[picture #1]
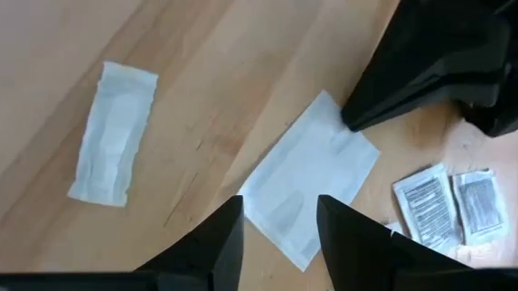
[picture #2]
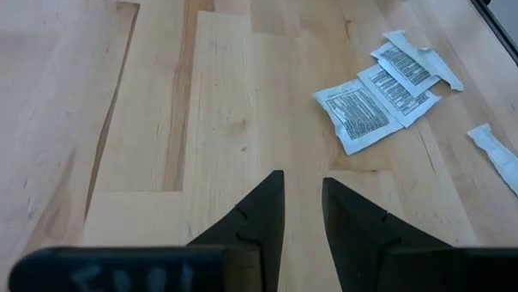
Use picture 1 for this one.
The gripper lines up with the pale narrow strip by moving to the left.
